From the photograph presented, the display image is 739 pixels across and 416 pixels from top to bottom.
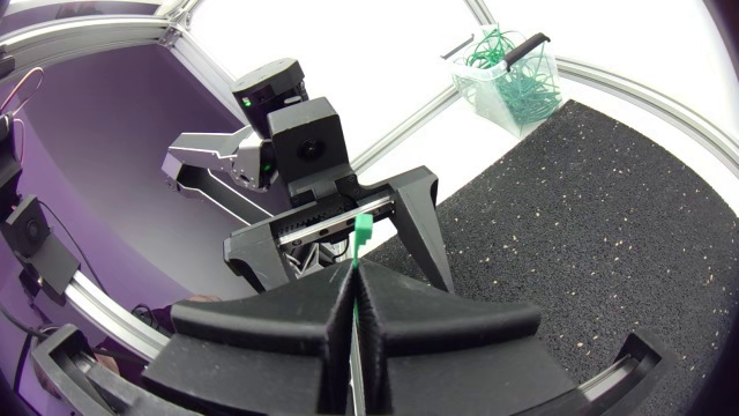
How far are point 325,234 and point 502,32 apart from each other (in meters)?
0.568

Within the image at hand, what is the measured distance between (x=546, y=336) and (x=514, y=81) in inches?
15.54

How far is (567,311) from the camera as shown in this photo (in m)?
0.205

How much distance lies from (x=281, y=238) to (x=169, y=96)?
266.0 centimetres

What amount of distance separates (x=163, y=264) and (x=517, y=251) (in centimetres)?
160.7

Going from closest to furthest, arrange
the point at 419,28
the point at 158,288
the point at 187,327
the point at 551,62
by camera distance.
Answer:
the point at 187,327 < the point at 551,62 < the point at 419,28 < the point at 158,288

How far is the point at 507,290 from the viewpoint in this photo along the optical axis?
28.2cm

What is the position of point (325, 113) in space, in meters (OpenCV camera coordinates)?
(-0.020, -0.049, 0.152)

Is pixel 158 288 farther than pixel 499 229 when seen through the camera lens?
Yes

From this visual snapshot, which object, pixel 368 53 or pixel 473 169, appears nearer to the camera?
pixel 473 169

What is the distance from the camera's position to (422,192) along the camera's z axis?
6.53 inches

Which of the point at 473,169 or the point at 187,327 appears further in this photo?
the point at 473,169

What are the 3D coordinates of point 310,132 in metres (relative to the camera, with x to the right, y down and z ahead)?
(-0.029, -0.038, 0.153)

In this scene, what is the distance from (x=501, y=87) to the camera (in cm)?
37.1

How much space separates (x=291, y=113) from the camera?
0.153m

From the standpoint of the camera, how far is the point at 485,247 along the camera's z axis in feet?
1.143

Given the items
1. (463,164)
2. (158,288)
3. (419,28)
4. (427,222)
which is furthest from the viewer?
(158,288)

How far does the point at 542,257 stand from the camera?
27.3cm

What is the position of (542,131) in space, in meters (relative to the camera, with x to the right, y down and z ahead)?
(0.347, -0.121, 0.399)

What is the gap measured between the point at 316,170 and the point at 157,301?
4.605 feet

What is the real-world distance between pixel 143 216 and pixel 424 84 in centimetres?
162.3

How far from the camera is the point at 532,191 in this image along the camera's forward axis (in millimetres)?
345

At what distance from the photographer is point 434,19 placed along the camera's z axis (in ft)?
2.035
